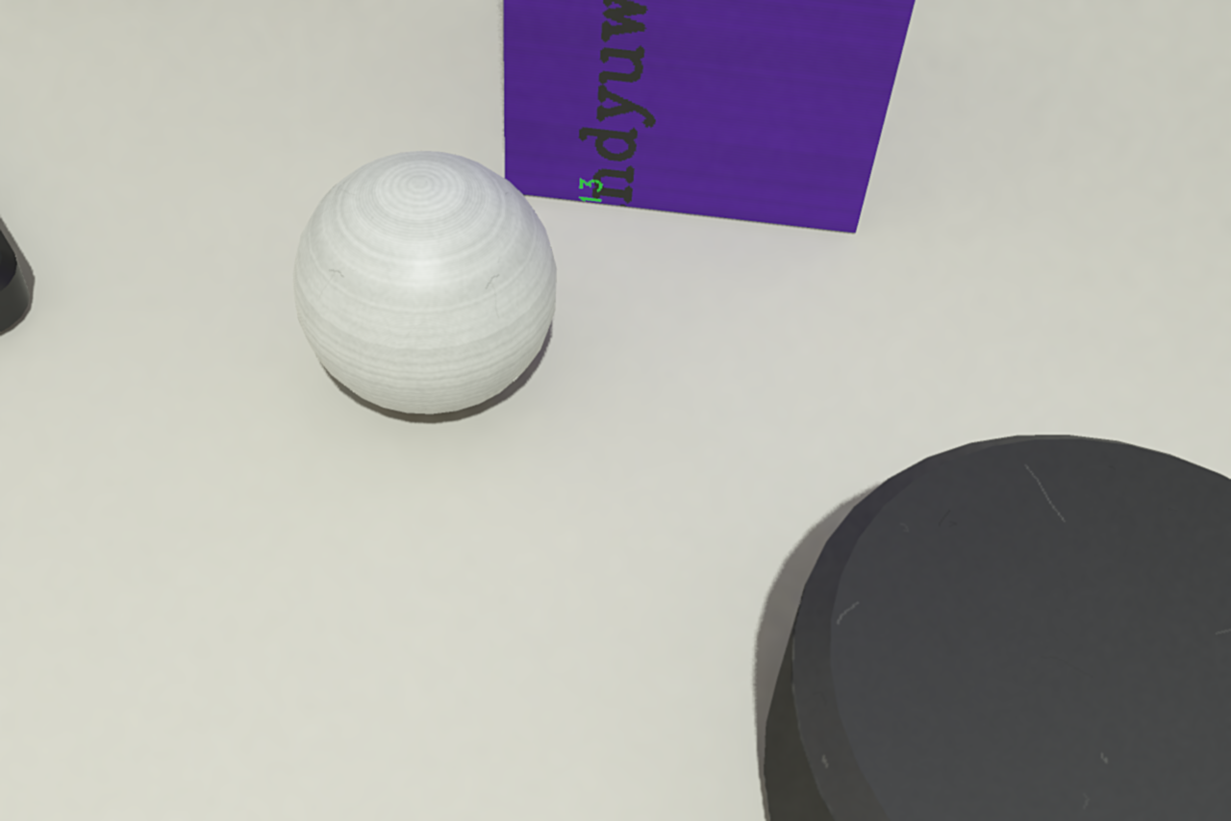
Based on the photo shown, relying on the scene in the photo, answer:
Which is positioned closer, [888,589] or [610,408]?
[888,589]

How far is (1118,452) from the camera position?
0.20m

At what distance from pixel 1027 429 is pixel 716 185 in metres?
0.07

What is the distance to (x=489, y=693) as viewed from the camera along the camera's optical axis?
0.677 feet

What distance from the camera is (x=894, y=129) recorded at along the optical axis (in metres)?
0.30

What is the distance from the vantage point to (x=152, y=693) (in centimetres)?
20.3

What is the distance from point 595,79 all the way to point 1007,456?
0.344 feet

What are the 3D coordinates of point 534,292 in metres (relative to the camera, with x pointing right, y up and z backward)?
(-0.013, 0.018, -0.219)

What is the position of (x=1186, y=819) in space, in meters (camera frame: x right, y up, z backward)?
(0.066, -0.047, -0.162)

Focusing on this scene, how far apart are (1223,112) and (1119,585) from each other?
166 mm

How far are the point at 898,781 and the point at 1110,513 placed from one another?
5.2 centimetres

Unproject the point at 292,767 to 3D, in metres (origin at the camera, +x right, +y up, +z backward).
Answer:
(-0.045, -0.050, -0.197)

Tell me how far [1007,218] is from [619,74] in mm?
86

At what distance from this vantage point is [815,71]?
0.807 ft

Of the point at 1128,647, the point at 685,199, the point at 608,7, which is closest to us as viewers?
the point at 1128,647

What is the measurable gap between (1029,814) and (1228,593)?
4.5cm

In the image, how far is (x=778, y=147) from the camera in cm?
26.0

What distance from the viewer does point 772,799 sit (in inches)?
7.45

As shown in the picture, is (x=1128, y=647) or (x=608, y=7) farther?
(x=608, y=7)

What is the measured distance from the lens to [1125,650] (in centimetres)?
17.6

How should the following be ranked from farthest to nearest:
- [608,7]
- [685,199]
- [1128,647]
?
1. [685,199]
2. [608,7]
3. [1128,647]

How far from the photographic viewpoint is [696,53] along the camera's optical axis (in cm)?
24.6
